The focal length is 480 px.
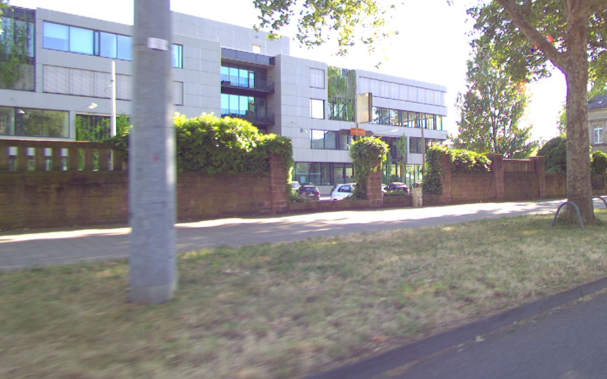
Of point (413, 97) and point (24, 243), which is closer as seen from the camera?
point (24, 243)

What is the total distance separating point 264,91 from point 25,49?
953 inches

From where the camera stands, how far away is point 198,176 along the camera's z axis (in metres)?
15.7

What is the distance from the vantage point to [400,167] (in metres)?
69.9

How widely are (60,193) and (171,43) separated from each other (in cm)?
923

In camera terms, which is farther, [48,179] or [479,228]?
[48,179]

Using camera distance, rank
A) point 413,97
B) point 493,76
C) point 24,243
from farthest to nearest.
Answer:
point 413,97, point 493,76, point 24,243

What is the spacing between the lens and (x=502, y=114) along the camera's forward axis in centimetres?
4665

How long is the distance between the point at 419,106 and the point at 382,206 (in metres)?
55.3

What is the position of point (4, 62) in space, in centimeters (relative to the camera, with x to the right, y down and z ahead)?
(-2488, -1031, 4239)

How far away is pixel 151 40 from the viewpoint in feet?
18.5

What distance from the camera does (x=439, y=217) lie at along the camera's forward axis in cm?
1619

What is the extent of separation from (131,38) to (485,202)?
21.9 metres

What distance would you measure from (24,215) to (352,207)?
1097 cm

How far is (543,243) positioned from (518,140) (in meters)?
39.2

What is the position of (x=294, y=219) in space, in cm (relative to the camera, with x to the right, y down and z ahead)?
(-24, 90, 1562)

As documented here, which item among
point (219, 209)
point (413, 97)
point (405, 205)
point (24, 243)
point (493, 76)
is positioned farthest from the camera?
point (413, 97)

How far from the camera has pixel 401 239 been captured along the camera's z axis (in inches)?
417

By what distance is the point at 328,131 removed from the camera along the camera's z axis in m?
62.1

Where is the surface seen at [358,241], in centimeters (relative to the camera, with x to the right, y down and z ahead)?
(119, 106, 1029)

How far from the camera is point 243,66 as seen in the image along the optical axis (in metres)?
58.8

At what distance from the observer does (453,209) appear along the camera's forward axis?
62.8 feet
